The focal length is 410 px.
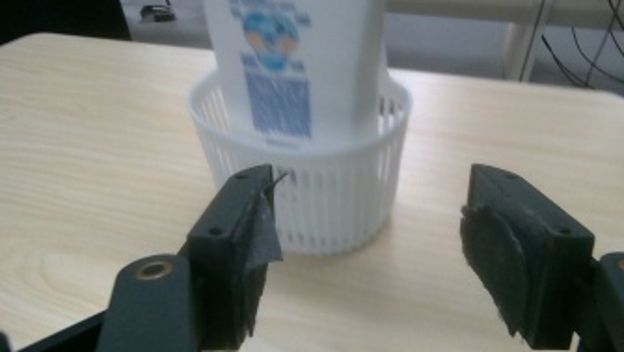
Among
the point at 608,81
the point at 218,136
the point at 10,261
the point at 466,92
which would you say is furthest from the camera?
the point at 608,81

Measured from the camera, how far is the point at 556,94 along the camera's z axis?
43.0 centimetres

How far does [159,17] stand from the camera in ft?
8.23

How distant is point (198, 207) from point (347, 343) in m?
0.15

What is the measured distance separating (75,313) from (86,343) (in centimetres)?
21.8

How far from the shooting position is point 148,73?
0.50 meters

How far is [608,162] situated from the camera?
33.4 centimetres

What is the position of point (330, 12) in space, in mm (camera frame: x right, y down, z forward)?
(8, -72, 177)

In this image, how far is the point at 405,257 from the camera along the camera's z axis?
26.8 centimetres

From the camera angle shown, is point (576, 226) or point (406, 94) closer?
point (576, 226)

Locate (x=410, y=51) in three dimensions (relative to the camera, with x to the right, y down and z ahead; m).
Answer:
(0.515, -0.650, 2.069)

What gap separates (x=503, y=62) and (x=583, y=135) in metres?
1.69

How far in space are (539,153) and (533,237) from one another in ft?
1.05

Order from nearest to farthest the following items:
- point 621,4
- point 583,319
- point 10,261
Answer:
point 583,319
point 10,261
point 621,4

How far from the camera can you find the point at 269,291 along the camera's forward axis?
25.4 cm

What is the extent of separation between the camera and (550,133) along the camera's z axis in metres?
0.37

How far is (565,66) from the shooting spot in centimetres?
169.2

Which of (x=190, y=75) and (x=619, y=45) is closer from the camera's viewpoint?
(x=190, y=75)

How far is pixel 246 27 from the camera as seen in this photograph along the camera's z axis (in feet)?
0.63

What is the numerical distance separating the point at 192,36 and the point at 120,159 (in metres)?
2.13

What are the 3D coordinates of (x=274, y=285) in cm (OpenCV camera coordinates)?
(-2.3, 6.9, 25.6)

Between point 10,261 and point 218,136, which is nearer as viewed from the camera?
point 218,136

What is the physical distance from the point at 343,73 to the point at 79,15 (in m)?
1.54
